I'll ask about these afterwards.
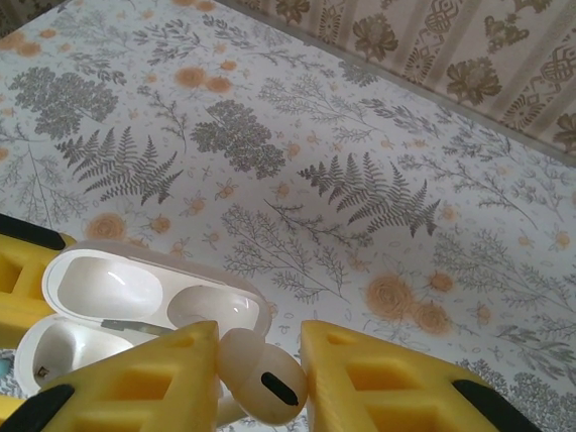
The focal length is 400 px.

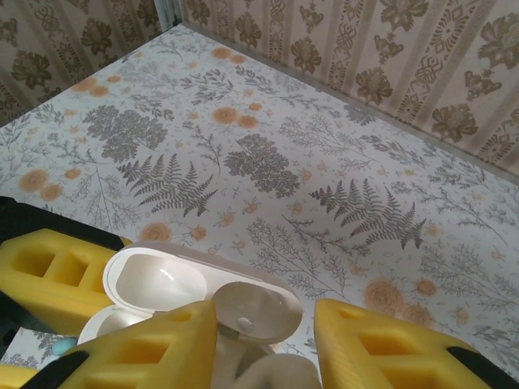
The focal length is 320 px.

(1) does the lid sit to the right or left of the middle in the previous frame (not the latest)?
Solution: left
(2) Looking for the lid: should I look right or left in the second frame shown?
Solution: left
